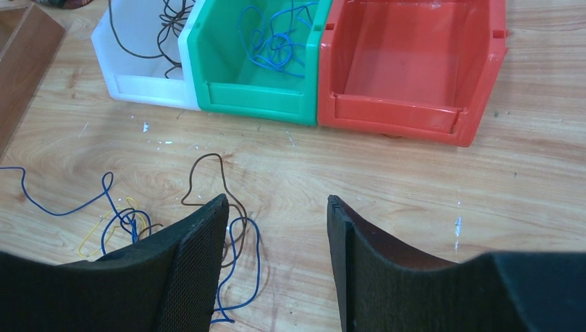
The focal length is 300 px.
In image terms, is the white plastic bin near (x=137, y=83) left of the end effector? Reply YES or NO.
YES.
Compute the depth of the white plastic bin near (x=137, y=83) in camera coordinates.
0.312 m.
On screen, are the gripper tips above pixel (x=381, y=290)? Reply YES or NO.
YES.
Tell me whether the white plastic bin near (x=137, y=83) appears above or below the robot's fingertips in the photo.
Above.
